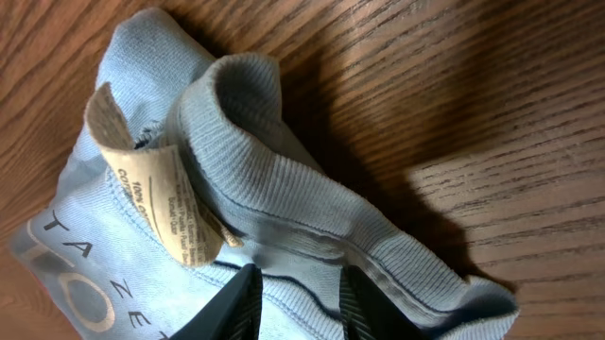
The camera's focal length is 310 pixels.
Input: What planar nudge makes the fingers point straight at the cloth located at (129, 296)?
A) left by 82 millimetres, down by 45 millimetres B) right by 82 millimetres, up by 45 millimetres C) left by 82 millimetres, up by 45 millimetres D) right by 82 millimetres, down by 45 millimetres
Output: A
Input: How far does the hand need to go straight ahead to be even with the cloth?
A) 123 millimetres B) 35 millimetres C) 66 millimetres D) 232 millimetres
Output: B
